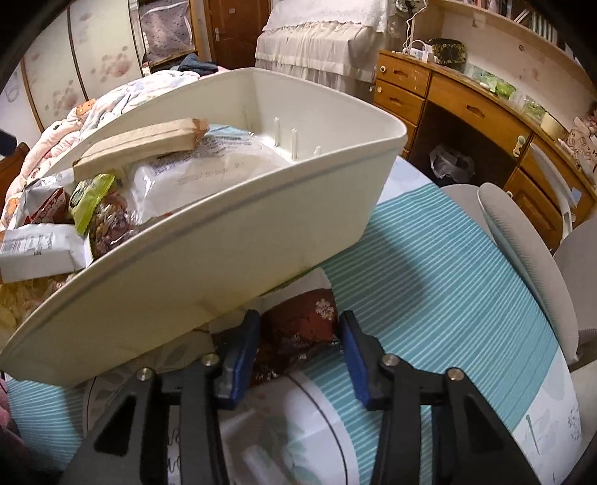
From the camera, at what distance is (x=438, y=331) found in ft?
0.407

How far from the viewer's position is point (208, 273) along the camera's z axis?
9.0 centimetres

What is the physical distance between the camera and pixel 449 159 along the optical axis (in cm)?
101.1

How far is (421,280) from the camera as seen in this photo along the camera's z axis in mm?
144

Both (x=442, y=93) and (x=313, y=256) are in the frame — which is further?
(x=442, y=93)

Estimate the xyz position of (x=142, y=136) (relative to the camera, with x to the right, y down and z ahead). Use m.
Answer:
(-0.127, -0.097, 0.133)

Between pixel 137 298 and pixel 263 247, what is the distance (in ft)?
0.193

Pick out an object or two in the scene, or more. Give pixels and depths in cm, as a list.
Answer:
- white plastic bin (231, 261): 9.3 cm
- dark red floral packet (299, 328): 11.2 cm
- wooden desk (466, 108): 57.0 cm
- teal striped cloth (429, 261): 15.2 cm

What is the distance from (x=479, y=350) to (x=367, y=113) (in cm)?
17.1

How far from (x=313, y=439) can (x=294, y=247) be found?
10.5 cm

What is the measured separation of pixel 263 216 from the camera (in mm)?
82

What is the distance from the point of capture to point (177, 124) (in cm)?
15.4

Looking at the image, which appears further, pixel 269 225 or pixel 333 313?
pixel 333 313

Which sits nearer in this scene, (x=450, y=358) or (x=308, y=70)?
(x=450, y=358)

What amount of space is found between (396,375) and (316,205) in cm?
7.3

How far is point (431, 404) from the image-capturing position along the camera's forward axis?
0.062m

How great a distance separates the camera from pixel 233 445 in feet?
0.300

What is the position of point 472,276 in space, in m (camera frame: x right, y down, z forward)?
(0.137, 0.015, 0.144)
